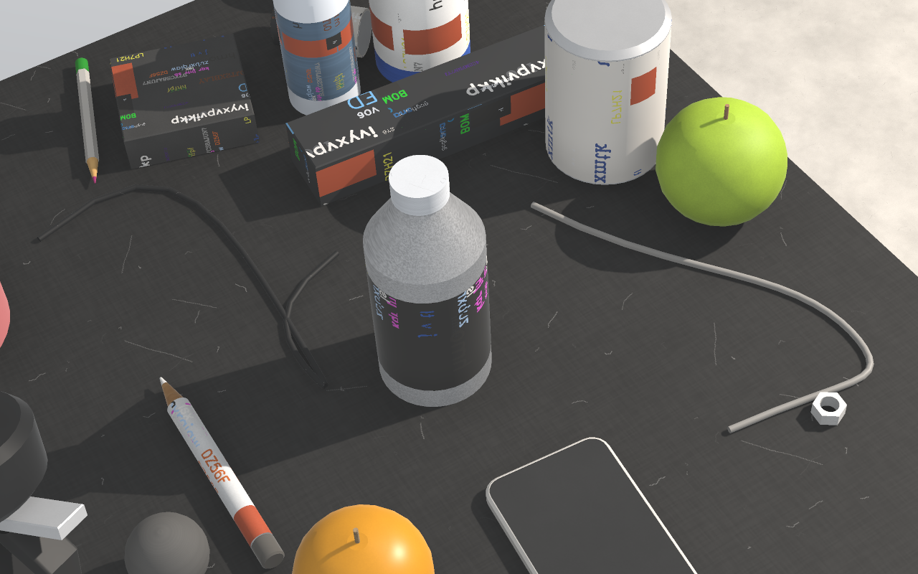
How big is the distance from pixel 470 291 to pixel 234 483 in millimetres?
162

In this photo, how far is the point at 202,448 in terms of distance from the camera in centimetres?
89.5

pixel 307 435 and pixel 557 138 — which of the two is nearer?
pixel 307 435

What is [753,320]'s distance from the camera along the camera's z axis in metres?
0.952

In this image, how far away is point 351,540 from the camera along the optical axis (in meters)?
0.793

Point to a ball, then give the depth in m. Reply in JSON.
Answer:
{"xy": [167, 546], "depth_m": 0.823}

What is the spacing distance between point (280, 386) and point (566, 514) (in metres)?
0.184

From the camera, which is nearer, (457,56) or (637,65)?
(637,65)

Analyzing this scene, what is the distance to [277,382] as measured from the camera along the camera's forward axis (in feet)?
3.079

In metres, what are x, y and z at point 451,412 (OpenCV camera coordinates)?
(-0.004, 0.070, 0.919)

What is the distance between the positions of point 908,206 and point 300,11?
1.024 meters

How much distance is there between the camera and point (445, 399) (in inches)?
36.14

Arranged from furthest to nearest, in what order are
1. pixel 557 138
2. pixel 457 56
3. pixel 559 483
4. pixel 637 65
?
1. pixel 457 56
2. pixel 557 138
3. pixel 637 65
4. pixel 559 483

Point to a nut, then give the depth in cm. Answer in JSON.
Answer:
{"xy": [830, 401], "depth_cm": 90.8}

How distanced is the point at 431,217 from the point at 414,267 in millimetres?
28

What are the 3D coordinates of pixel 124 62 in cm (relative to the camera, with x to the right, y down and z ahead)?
(-21.8, -14.6, 108.1)

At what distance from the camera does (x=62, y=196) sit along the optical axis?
1041 mm

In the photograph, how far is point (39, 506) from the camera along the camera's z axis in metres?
0.638

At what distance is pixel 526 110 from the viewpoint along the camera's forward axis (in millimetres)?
1053
